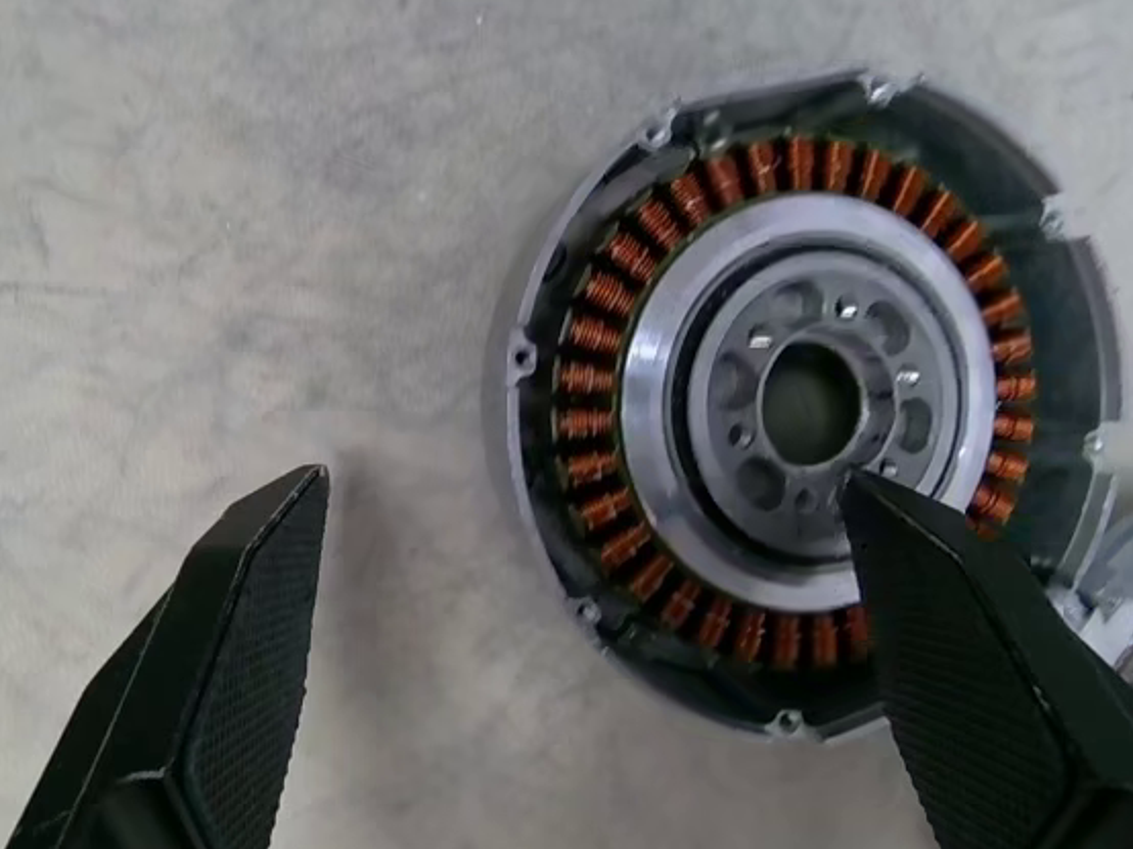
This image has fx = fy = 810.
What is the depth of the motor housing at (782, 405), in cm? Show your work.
Real size ~ 9.6 cm
Edge pixels: (548, 572), (1056, 210)
Size in pixels = sqrt((1056 - 548)**2 + (572 - 210)**2) = 624 px
Depth = focal length * real size / size in pixels = 810 * 9.6 / 624 = 12.5 cm
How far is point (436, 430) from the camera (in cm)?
12.2
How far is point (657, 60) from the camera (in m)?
0.13
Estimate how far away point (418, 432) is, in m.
0.12
